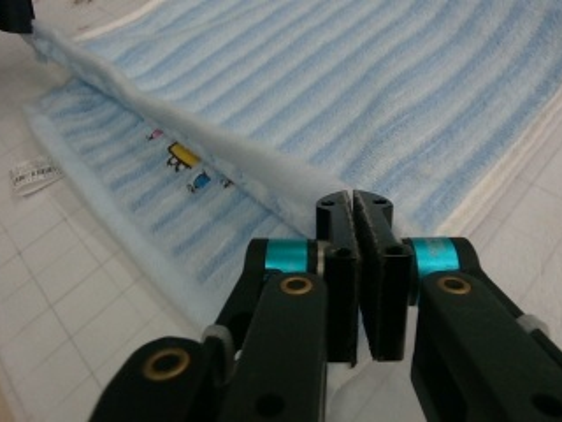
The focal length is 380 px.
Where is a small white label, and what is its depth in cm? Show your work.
Location: (34, 176)
Endpoints: (11, 186), (53, 165)
Size in pixels = sqrt((53 - 11)^2 + (186 - 165)^2) = 47 px
Real size: about 2.4 cm
Distance from the camera = focal length * real size / size in pixels = 380 * 2.4 / 47 = 19.4 cm
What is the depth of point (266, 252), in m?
0.09
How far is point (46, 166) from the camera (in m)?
0.21
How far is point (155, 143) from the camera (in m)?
0.20
